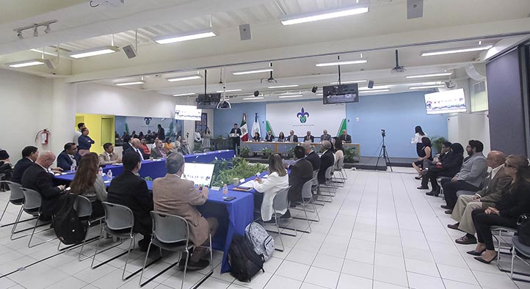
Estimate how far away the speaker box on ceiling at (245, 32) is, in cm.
422.7
